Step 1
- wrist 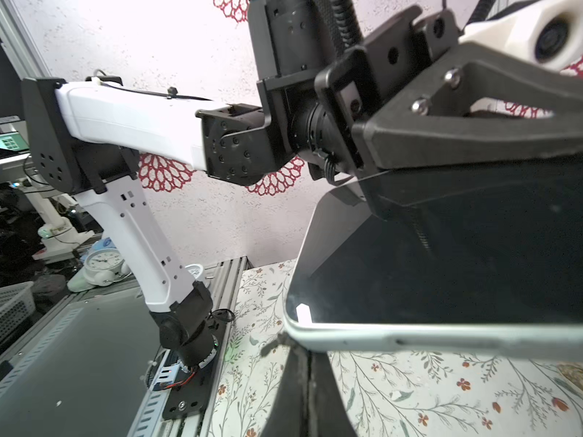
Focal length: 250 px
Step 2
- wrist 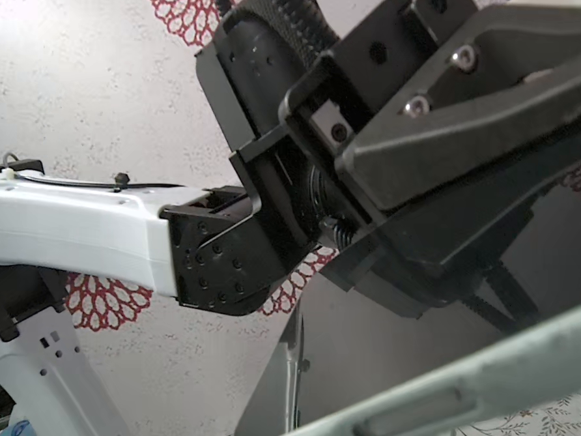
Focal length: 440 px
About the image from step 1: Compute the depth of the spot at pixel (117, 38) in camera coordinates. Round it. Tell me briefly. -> I'd say 22 inches.
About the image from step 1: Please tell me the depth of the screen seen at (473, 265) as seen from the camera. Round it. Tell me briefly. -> 3 inches.
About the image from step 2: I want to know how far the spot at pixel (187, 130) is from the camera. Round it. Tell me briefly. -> 27 inches or so.
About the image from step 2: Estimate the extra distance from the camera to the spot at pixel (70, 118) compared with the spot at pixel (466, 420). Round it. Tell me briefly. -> by 24 inches
